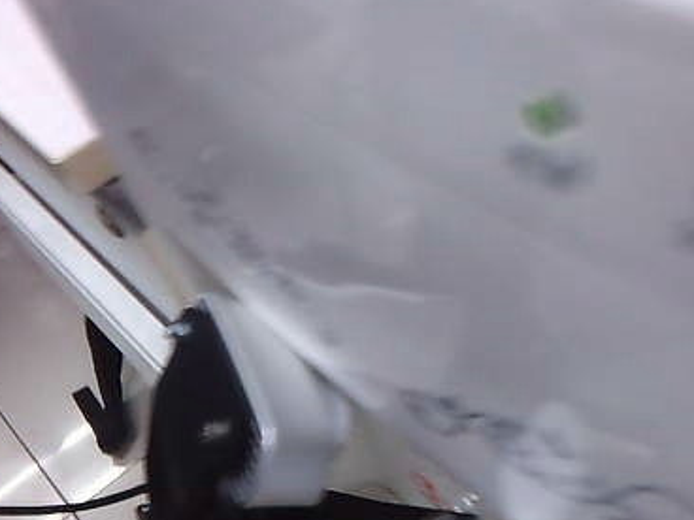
* **the surface at (323, 66) observed depth (cm):** 13.4
* **depth of the surface at (528, 259) (cm):** 12.2
* **closest to lens, the surface at (142, 117) or the surface at (559, 424):** surface at (559, 424)
* **dist the surface at (142, 117) to the surface at (323, 66) (cm):** 10.2
* **depth to the surface at (327, 208) (cm):** 16.5
* **the surface at (381, 366) camera depth (cm):** 19.6
* **Euclidean the surface at (327, 208)–the surface at (451, 351) (cm):** 3.6
